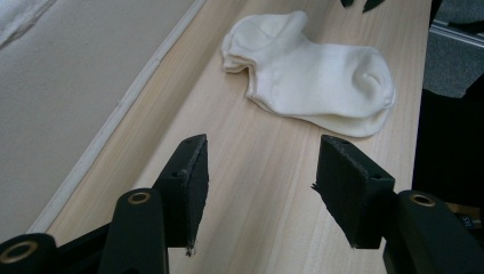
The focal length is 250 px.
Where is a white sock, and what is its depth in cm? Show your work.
Pixel: (321, 83)
Edge pixels: (229, 33), (387, 113)
Apparent span = sqrt((387 - 229)**2 + (113 - 33)**2) = 177 px
Actual span ~ 15.6 cm
Distance = focal length * actual span / apparent span = 250 * 15.6 / 177 = 22.0 cm
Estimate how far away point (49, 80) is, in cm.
12.7
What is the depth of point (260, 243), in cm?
16.3
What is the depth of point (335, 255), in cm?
16.2
